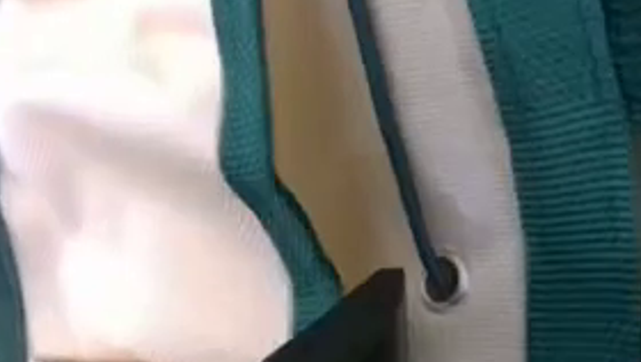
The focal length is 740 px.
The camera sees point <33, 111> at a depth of 5.9in.
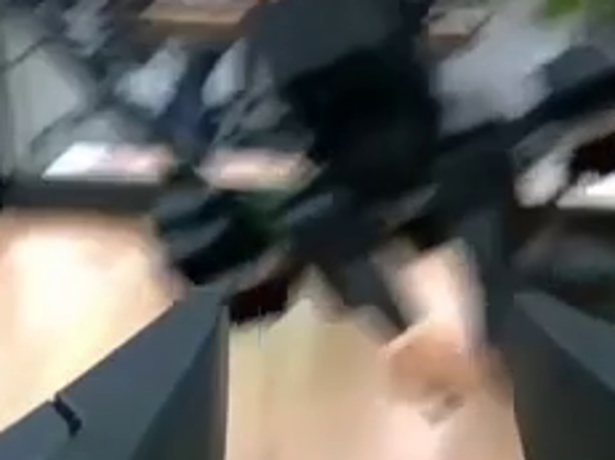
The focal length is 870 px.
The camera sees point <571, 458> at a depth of 3.5in.
